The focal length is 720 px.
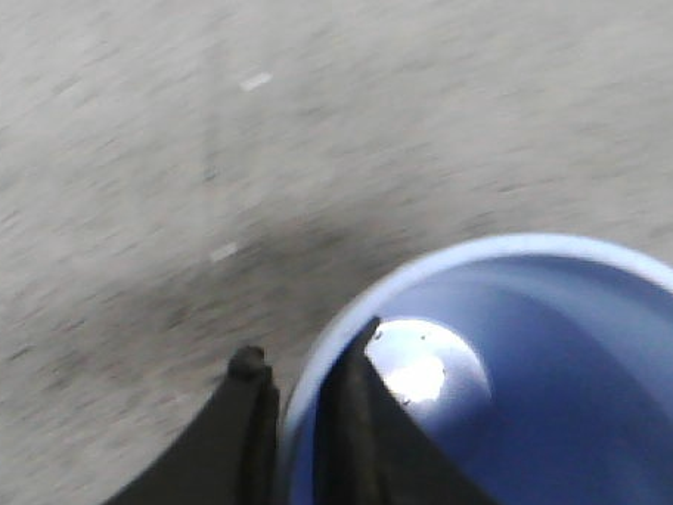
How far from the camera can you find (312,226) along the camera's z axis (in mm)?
248

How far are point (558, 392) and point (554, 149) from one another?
0.415 feet

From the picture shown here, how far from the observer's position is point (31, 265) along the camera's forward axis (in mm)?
235

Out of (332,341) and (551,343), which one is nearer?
(332,341)

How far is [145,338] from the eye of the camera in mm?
235

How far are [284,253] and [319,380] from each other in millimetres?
141

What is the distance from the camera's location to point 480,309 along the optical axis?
168mm

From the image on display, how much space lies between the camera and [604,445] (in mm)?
148

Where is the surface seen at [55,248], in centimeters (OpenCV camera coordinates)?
(-9.3, -0.1, 23.7)

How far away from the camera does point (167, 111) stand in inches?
9.82

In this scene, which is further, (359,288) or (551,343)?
(359,288)

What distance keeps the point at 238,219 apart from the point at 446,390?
9.7 cm

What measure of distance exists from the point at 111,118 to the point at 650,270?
18.8 cm

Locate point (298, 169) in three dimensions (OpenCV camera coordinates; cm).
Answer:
(-1.3, -2.9, 25.1)

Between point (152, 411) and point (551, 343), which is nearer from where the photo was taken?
point (551, 343)

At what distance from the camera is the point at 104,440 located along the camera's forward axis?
8.99 inches

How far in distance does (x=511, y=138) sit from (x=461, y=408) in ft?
0.376

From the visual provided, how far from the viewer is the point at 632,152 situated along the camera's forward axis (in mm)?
265

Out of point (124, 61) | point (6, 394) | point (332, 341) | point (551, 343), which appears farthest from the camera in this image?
point (124, 61)

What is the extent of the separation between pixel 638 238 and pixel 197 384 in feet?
0.526

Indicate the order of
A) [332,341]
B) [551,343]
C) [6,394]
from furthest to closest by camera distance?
1. [6,394]
2. [551,343]
3. [332,341]

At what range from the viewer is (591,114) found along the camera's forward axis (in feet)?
0.873

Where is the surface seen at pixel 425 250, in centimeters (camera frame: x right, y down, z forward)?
(3.1, -0.1, 25.1)
